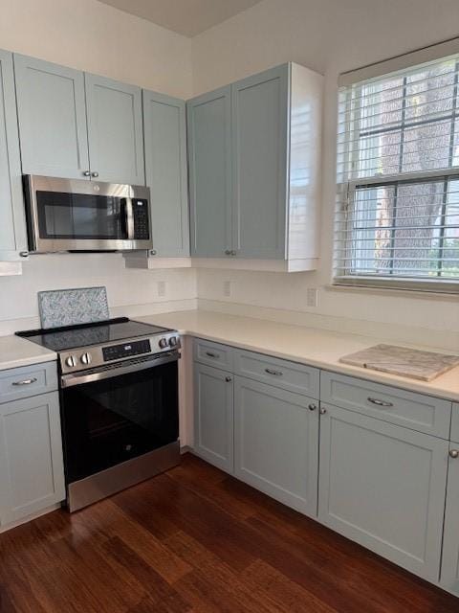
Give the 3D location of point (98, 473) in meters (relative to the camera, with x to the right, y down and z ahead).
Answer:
(-0.73, 0.93, 2.39)

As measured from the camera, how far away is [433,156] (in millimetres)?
2158

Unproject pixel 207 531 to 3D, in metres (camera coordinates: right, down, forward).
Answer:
(-0.11, 1.15, 2.20)

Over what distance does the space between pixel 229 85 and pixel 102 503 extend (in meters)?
2.56

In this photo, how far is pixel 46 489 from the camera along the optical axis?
7.31ft

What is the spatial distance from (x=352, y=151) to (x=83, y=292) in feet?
6.19

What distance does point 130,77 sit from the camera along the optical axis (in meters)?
2.98

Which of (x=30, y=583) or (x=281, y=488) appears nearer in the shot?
(x=30, y=583)

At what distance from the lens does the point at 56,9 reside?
8.46ft

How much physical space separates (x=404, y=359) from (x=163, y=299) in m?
1.94

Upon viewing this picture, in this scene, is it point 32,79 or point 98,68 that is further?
point 98,68

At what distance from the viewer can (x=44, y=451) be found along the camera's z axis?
2.19 metres

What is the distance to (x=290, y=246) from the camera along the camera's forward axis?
2.45 meters

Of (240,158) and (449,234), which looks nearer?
(449,234)

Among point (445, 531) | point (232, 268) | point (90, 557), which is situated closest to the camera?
point (445, 531)

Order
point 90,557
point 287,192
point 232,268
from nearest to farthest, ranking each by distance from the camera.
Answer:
point 90,557 < point 287,192 < point 232,268

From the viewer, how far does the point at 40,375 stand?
2.13 m

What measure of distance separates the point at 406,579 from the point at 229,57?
10.6 ft

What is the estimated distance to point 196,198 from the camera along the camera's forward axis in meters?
2.96

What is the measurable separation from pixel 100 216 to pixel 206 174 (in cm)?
77

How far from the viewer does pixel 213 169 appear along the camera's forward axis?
9.20ft

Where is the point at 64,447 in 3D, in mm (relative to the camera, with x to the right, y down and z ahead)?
(-867, 741, 2258)

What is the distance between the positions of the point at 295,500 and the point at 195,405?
872mm
